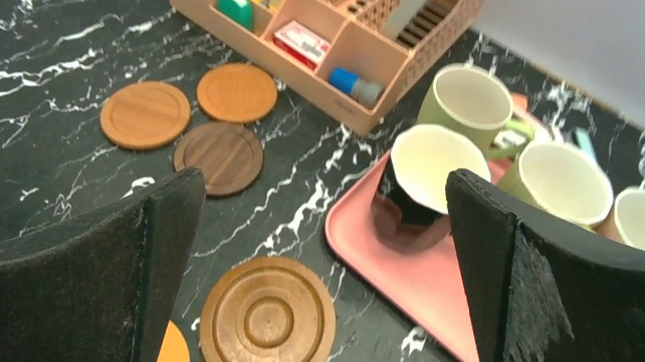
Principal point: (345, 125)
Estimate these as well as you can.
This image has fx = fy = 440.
How would the fingertips need to move, in cm along the camera axes x right, y up, z backward, to reach the olive green cup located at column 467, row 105? Give x, y, z.
(13.4, 3.8, -30.1)

